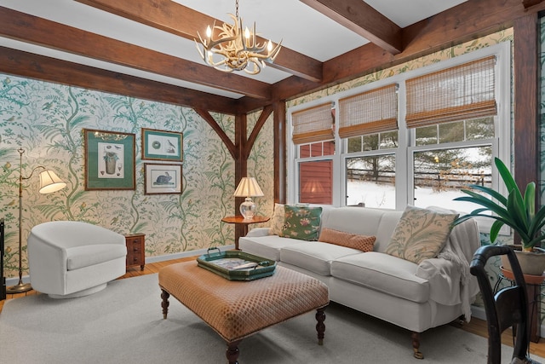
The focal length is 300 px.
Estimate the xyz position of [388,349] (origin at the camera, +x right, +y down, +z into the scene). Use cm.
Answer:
(80, 115, 208)

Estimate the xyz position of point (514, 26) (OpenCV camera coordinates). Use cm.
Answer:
(187, -121, 235)

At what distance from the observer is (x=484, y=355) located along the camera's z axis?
2.00 m

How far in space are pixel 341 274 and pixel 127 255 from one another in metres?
2.85

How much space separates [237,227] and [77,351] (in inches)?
131

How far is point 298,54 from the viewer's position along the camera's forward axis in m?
3.59

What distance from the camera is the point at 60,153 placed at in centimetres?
377

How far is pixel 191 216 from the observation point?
4.90 meters

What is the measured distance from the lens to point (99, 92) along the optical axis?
4.04 metres

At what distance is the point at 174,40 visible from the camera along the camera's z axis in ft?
10.7

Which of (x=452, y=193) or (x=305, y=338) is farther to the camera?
(x=452, y=193)

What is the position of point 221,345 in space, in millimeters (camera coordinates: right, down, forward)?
(-359, 1159, 2156)

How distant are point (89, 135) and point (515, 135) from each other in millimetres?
4564

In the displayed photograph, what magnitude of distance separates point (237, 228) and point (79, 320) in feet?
9.65

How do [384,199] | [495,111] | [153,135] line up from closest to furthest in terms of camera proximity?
1. [495,111]
2. [384,199]
3. [153,135]

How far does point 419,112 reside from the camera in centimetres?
305

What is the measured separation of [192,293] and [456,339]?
6.31 ft

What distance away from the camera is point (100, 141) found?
404cm

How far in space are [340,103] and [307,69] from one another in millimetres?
591

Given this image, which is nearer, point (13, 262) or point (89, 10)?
point (89, 10)

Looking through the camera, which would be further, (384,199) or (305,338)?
(384,199)

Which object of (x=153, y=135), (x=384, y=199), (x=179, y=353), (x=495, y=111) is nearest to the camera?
(x=179, y=353)
